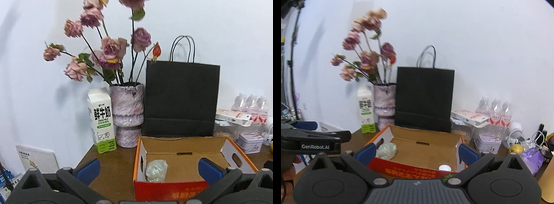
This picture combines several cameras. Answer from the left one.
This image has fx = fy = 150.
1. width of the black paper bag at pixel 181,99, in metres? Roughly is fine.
roughly 0.25 m
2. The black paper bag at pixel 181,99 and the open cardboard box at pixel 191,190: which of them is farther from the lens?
the black paper bag
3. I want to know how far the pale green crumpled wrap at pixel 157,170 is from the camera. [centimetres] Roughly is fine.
roughly 40 cm
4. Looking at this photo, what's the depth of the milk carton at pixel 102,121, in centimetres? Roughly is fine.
roughly 52 cm
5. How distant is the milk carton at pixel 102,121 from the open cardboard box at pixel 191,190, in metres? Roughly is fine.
roughly 0.36 m
